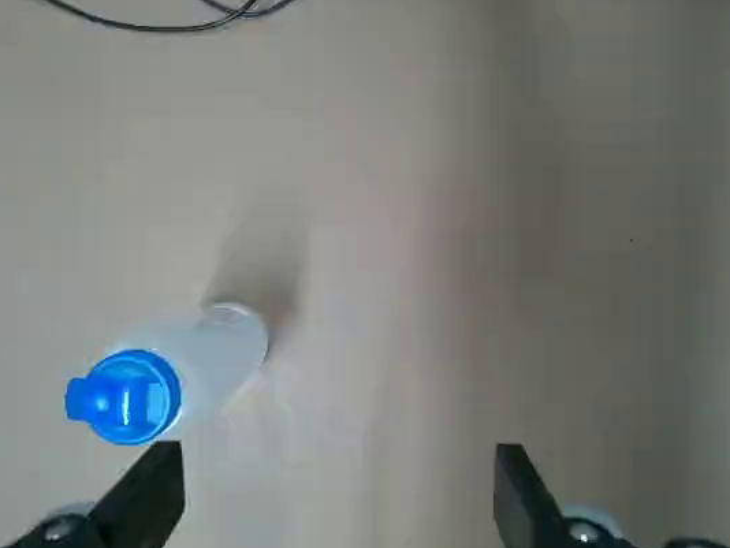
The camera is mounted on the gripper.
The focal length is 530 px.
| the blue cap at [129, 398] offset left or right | 150 millimetres to the left |
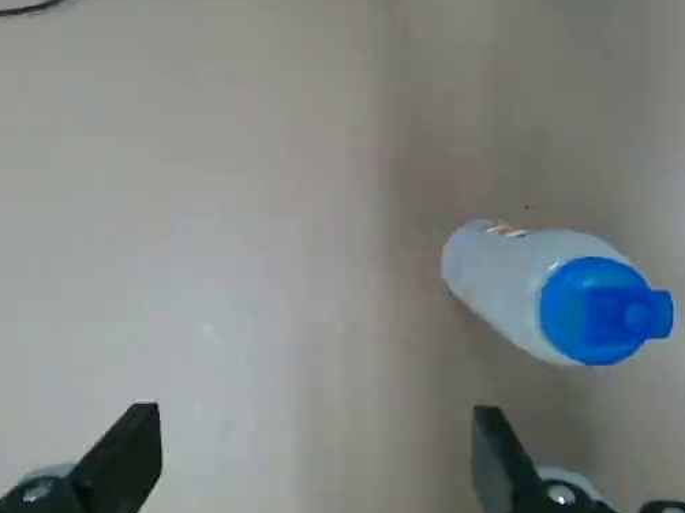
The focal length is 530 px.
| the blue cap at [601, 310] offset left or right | 147 millimetres to the right |
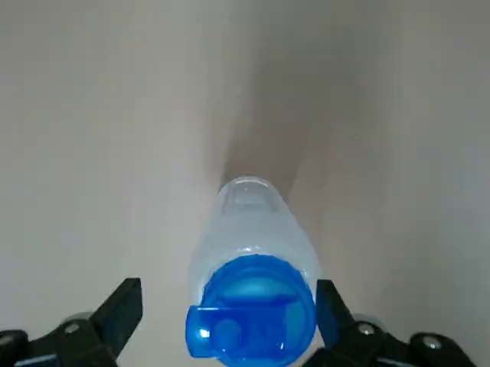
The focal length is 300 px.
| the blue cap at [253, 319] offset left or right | 12 millimetres to the right |
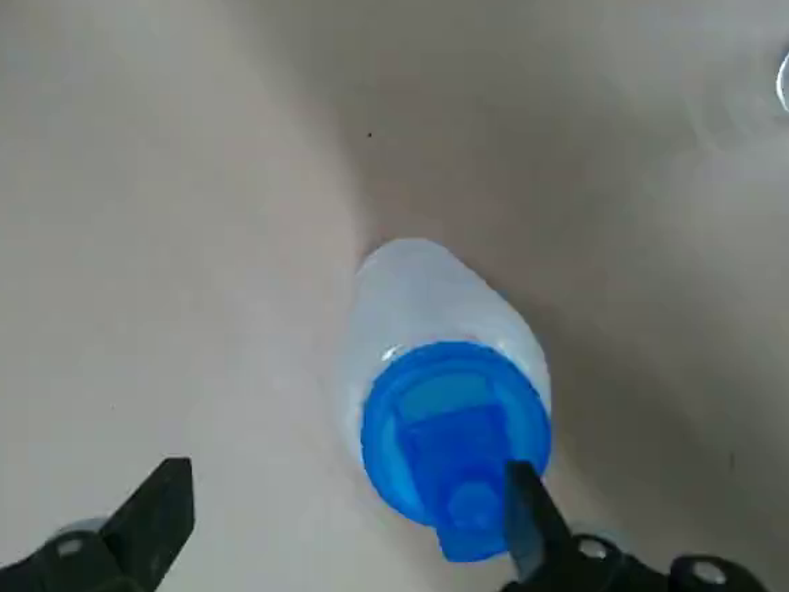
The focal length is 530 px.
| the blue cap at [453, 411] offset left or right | 31 millimetres to the right |
